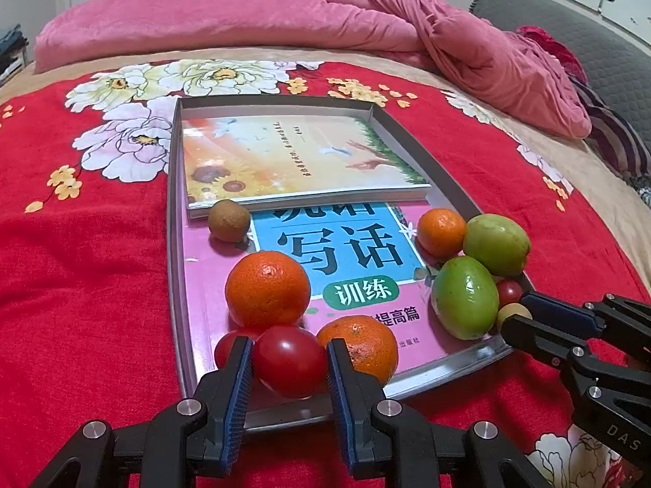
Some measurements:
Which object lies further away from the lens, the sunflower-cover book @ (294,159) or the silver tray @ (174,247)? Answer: the sunflower-cover book
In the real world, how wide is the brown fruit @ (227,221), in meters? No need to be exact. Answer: about 0.03m
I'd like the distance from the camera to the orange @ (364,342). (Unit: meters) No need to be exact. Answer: about 0.13m
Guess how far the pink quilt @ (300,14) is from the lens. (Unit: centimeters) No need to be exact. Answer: about 53cm
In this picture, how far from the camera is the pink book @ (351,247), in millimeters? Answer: about 212mm
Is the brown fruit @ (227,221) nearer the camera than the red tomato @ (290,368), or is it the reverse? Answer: the red tomato
